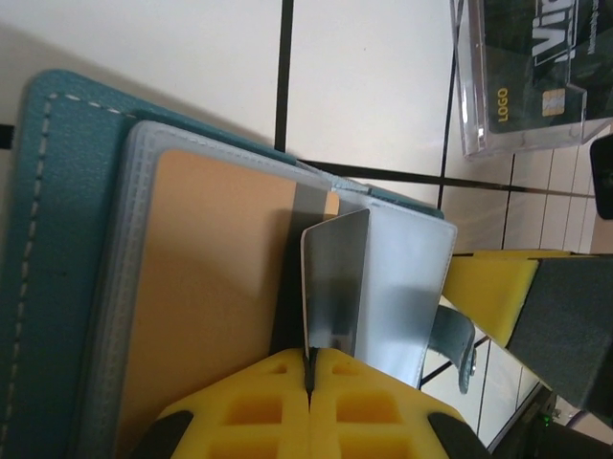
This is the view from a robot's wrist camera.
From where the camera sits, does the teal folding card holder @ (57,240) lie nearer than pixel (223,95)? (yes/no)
yes
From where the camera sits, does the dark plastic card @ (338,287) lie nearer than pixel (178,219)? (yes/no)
no
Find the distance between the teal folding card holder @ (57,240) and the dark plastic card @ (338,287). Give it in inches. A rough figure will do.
around 3 inches
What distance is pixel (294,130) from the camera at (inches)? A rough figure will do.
around 4 inches
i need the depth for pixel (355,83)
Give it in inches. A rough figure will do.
around 5 inches
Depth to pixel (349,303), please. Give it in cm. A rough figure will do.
around 12 centimeters
